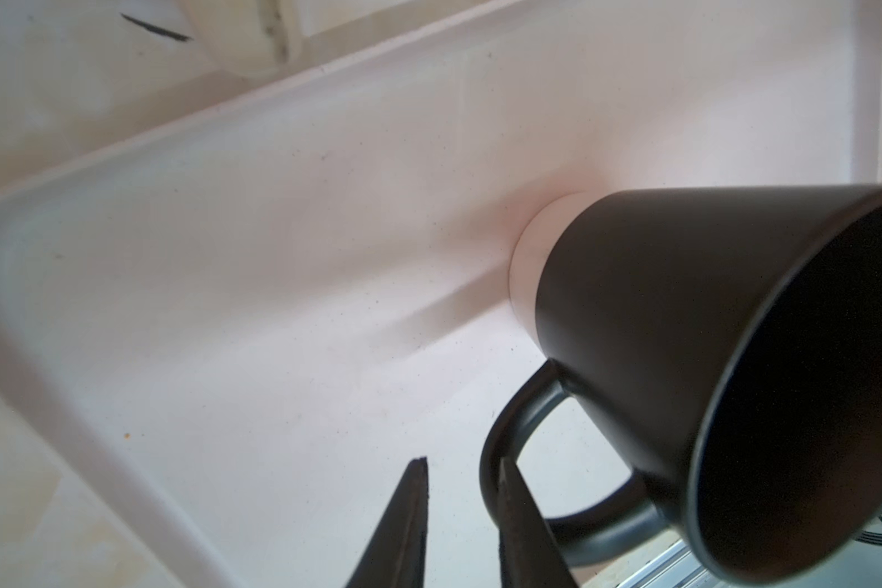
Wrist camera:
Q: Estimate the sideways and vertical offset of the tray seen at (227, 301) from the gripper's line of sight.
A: left 8.0 centimeters and up 1.9 centimeters
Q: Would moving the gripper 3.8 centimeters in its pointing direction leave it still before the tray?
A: yes
